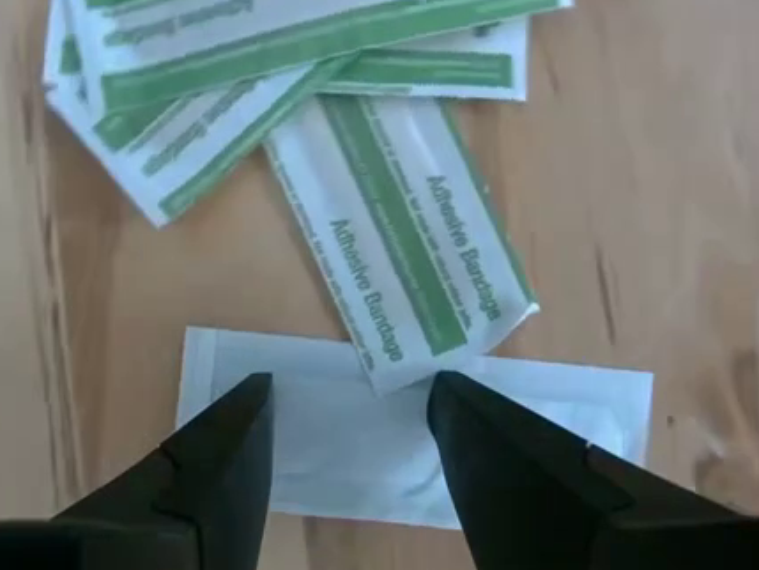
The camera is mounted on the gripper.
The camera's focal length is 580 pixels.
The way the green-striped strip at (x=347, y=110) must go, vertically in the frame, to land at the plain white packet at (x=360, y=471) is down.
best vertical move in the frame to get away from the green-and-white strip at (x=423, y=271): down
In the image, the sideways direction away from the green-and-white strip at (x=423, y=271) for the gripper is left.
